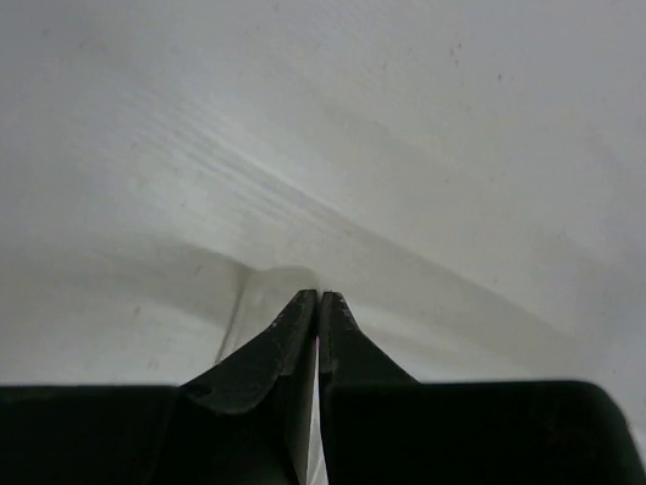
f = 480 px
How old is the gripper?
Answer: Can't tell from the photo
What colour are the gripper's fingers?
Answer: The gripper's fingers are black.
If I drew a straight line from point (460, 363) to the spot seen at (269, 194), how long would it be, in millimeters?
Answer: 180
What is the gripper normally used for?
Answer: Grasping and holding things
